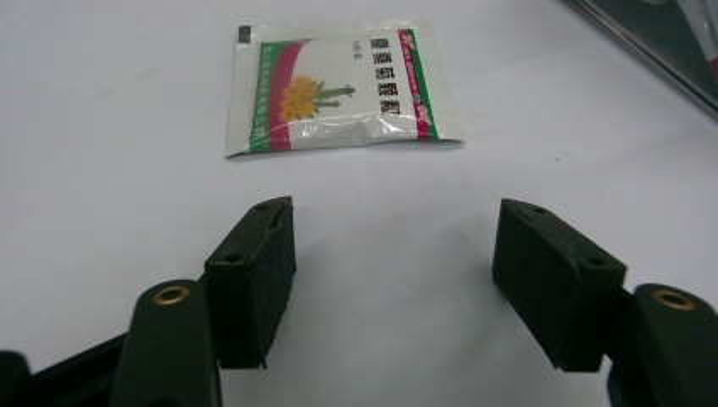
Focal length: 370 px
Q: What's the depth of the spot at pixel (434, 392) in this frame? Measure in centimeters. Round it. Reply in plain English.
A: I'd estimate 9 centimetres.
Q: Need the closer of the spot at pixel (483, 90) and the spot at pixel (632, 226) to the camera. Reply in plain English.
A: Looks like the spot at pixel (632, 226).
Q: What is the Euclidean distance between the spot at pixel (112, 192) and the spot at pixel (434, 392)? Measure in centimeters. Round it. Reply in plain English.
A: Just about 12 centimetres.
Q: Let me know whether the spot at pixel (185, 83) is farther from the camera than 32 centimetres.
A: No.
Q: Using depth, how far is the spot at pixel (598, 212) from the spot at pixel (182, 202)? Measure in centimeters. Round it. Reply in plain English.
A: approx 14 centimetres
Q: The spot at pixel (182, 202) closer than 8 centimetres to the lens?
A: No.
Q: Let me check the distance from the spot at pixel (483, 90) to the spot at pixel (632, 226). Measure in centimeters. Round it. Reply in plain English.
A: Close to 7 centimetres.
Q: Estimate depth: the spot at pixel (598, 212). Measure in centimeters. Round it. Reply in plain English.
A: Looks like 12 centimetres.
